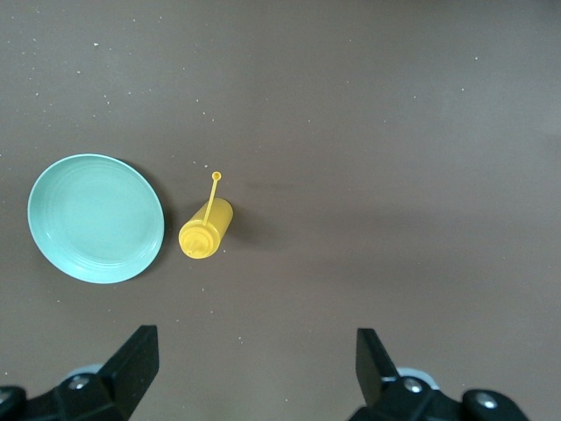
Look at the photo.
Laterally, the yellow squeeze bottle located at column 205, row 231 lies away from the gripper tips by 7.5 cm left.
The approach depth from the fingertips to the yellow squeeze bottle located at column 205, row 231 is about 22.6 cm.
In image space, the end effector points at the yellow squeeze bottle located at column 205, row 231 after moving up.
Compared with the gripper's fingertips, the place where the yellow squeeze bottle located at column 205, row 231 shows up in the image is higher.
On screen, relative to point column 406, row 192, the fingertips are lower.
